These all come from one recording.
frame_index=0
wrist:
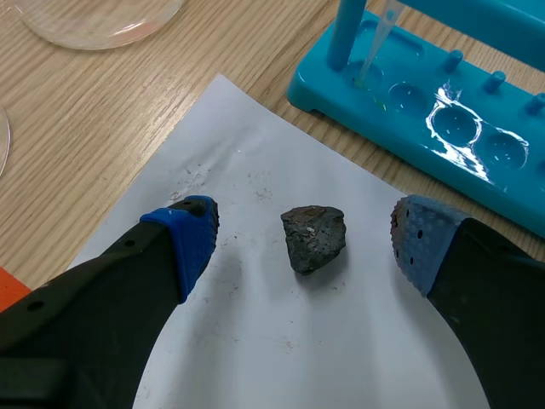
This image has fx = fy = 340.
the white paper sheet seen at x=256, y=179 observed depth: 5.6 inches
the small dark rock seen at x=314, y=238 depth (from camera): 4.7 inches
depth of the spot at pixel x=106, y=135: 5.9 inches
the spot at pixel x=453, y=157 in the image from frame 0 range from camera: 5.3 inches
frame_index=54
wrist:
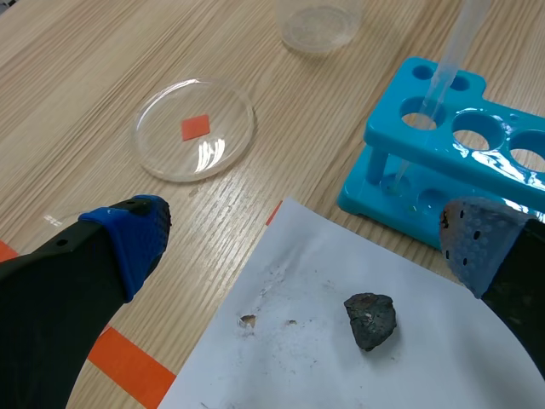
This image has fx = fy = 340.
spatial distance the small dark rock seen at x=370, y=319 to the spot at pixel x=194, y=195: 5.3 inches
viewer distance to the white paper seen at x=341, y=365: 6.5 inches
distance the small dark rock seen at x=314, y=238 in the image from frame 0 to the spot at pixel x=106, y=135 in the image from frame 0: 4.1 inches
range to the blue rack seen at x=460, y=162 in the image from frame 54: 5.0 inches
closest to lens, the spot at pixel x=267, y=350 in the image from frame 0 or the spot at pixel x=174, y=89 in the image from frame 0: The spot at pixel x=267, y=350 in the image from frame 0
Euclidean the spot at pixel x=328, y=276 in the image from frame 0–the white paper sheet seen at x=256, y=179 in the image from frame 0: 2.0 inches
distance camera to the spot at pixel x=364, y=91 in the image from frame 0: 5.6 inches
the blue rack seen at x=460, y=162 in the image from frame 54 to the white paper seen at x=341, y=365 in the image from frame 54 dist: 4.3 inches
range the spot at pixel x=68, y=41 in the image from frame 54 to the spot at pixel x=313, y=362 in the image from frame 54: 14.1 inches
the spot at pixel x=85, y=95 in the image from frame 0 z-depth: 6.1 inches
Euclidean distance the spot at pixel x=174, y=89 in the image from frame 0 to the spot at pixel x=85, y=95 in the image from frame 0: 1.6 inches
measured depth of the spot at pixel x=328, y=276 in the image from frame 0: 5.2 inches
